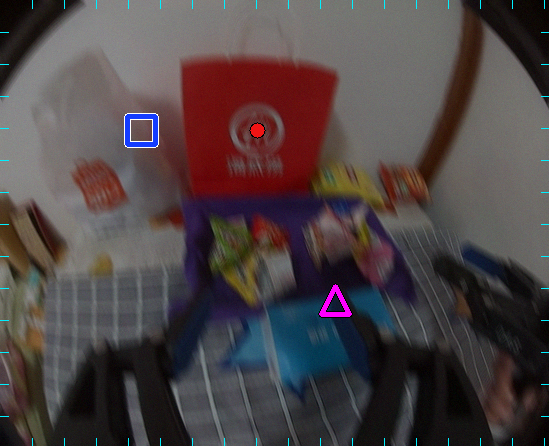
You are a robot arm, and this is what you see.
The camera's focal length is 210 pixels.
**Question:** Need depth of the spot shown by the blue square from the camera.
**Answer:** 24.3cm

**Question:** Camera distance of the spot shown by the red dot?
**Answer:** 30.1cm

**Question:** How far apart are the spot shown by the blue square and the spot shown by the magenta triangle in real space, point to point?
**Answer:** 33.2cm

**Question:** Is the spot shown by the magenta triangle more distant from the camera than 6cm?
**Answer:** Yep

